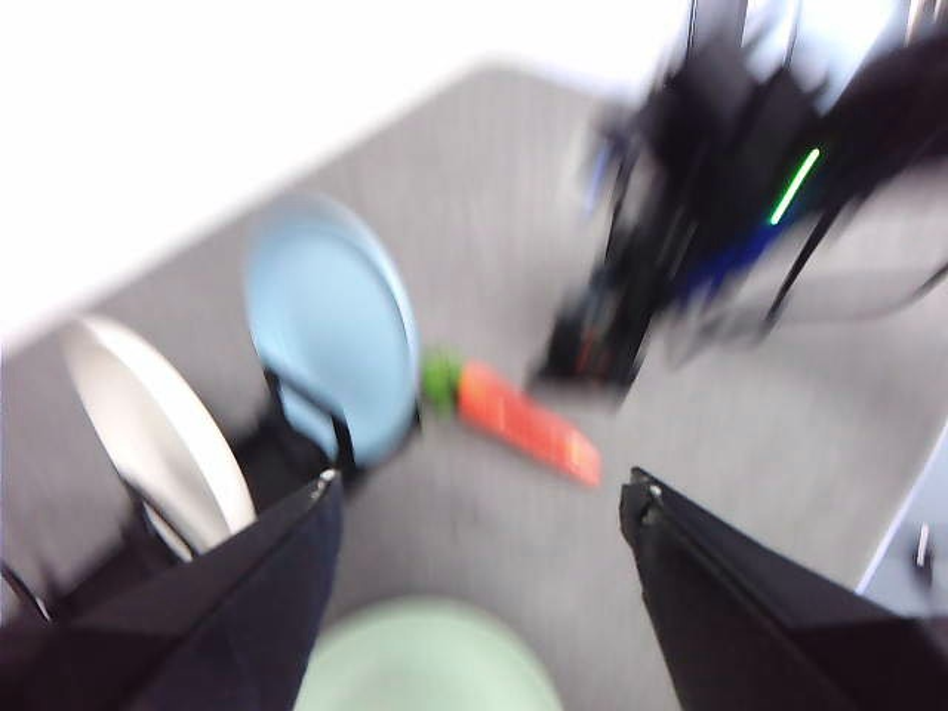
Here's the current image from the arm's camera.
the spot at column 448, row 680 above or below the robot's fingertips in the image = below
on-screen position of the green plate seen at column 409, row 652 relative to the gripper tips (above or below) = below
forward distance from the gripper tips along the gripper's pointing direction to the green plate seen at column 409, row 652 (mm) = 248
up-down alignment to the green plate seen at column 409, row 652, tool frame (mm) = down: 281
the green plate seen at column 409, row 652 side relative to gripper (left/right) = left
